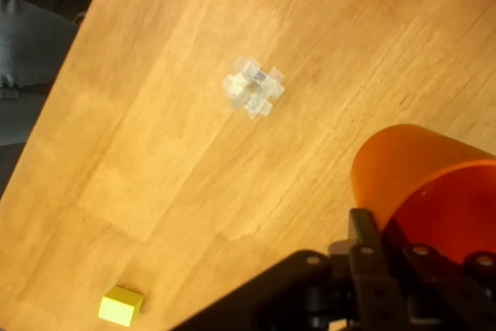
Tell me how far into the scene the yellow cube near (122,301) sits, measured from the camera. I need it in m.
0.407 m
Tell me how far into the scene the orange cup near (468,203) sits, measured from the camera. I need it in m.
0.202 m
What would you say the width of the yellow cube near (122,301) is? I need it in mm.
39 mm
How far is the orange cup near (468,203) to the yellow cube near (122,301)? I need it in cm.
36.2 cm
